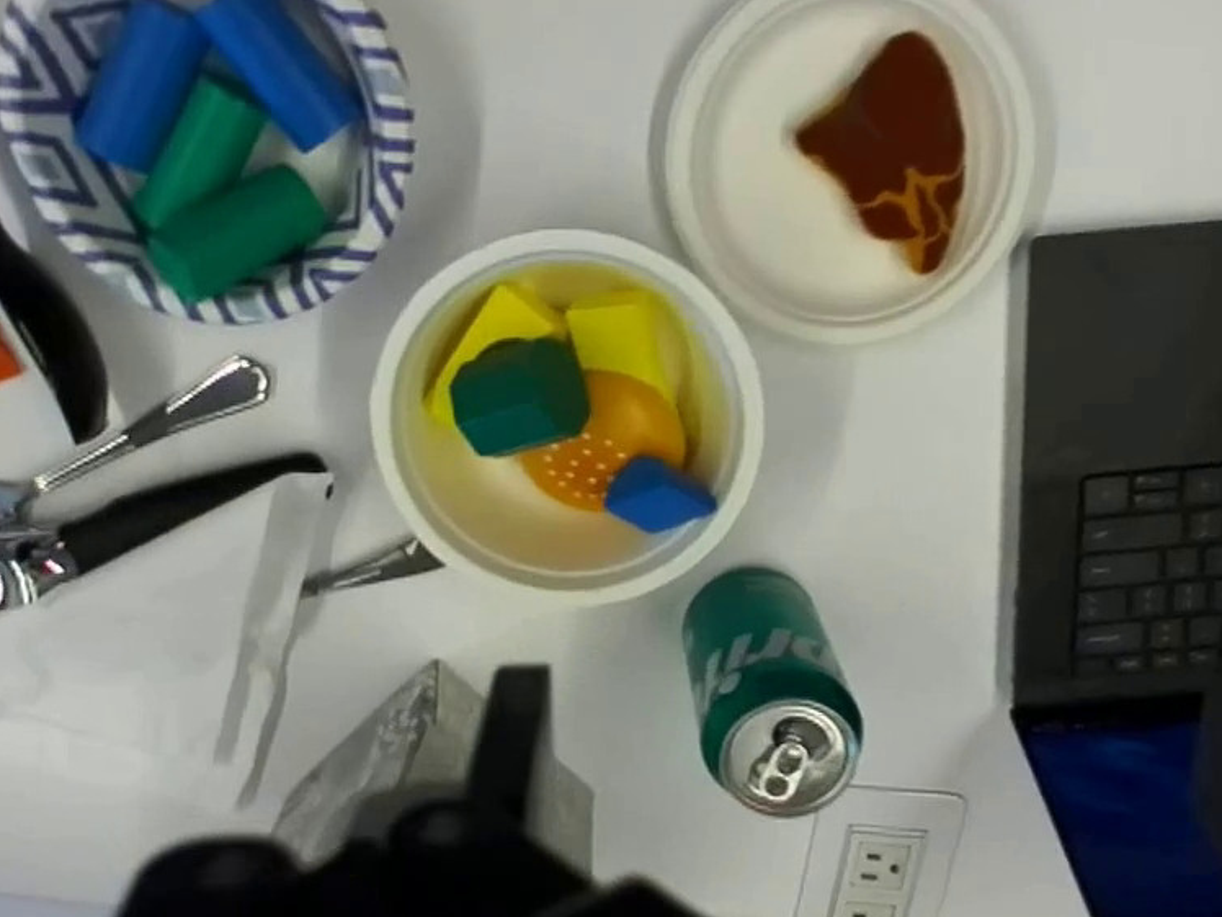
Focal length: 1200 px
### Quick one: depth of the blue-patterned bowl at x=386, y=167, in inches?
17.8 in

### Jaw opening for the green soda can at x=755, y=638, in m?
0.063 m

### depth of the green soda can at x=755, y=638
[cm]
51.0 cm

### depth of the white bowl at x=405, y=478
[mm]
486 mm

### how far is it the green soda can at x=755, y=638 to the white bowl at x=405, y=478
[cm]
16.0 cm

